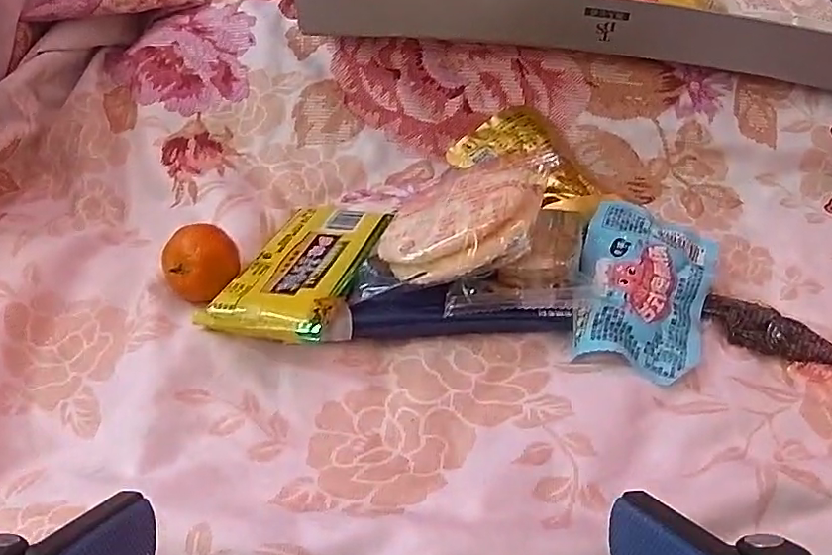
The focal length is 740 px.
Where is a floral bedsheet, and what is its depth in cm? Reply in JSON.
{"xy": [374, 431], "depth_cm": 29.0}
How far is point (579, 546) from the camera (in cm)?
23.5
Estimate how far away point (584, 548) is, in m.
0.235
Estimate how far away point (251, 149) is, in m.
0.411
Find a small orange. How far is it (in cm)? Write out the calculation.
Position in the image: (200, 262)
Opposite edges: (170, 289), (226, 233)
Size in pixels = √((226 − 170)² + (289 − 233)²) = 79 px
Real size ≈ 3.5 cm
Distance from the camera = focal length × real size / size in pixels = 740 × 3.5 / 79 = 32.8 cm
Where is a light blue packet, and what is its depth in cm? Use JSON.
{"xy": [642, 302], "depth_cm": 31.1}
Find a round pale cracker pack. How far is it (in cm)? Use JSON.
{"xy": [459, 223], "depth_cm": 30.4}
